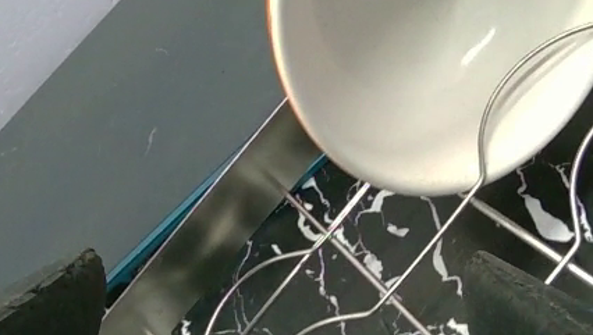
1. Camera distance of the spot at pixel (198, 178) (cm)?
Close to 30.6 centimetres.
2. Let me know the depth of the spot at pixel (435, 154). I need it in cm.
About 19.4 centimetres.
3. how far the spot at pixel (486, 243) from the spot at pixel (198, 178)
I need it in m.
About 0.145 metres, straight-line.
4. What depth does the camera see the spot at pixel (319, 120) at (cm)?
I'd estimate 16.9 centimetres.
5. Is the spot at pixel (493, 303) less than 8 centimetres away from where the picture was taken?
No.
